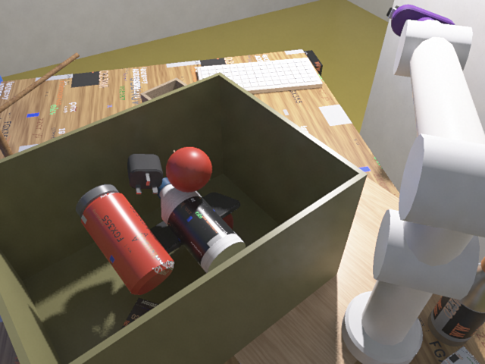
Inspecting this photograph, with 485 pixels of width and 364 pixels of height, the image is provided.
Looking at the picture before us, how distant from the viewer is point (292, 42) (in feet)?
9.748

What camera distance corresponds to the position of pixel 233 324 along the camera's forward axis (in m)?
0.496

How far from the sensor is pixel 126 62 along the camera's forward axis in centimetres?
275.5

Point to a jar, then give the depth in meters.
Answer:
(124, 239), 0.508 meters

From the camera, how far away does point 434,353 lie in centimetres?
56.6

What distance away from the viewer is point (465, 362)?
52.7 centimetres

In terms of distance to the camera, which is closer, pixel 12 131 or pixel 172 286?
pixel 172 286

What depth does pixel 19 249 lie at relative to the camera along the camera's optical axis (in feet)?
1.970

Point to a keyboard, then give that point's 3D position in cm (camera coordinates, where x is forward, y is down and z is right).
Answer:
(268, 75), at (104.2, -26.9, 6.6)

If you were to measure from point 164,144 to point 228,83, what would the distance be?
0.464ft

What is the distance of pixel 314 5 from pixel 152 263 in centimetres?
339.2

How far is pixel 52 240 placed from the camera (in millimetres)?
631

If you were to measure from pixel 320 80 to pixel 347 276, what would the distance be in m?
0.558

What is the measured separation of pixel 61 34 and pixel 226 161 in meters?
2.362

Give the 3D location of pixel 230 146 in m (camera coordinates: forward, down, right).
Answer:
(0.733, -0.063, -0.021)

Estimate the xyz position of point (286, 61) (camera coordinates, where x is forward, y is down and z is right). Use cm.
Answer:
(109.3, -32.0, 11.7)

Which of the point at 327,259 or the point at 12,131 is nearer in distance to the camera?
the point at 327,259

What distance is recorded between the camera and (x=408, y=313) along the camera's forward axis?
0.477 m

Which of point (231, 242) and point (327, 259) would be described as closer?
point (231, 242)
